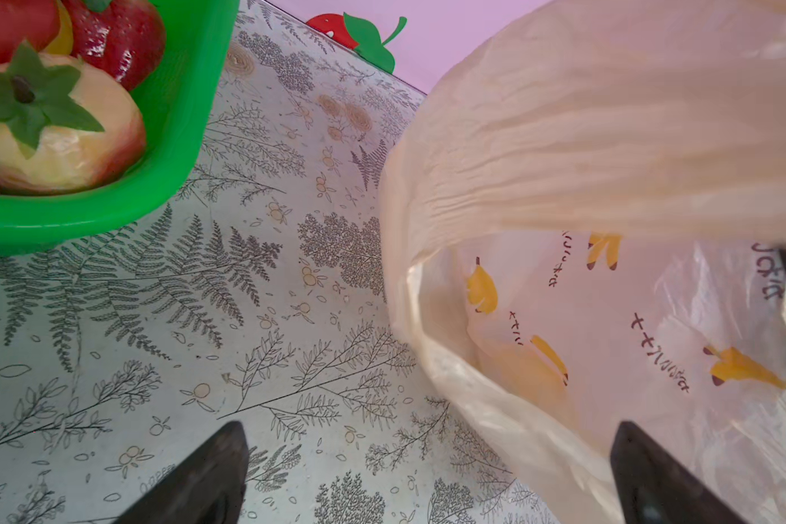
fingertips to the apple @ (57, 133) along approach axis:
9.1cm
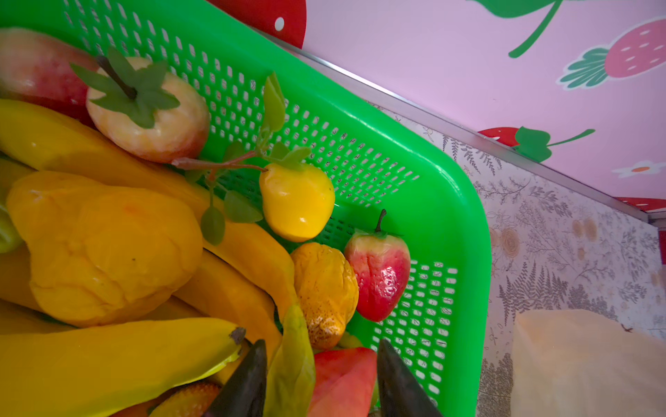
fingertips to the strawberry @ (380, 278) along approach axis:
8.8cm
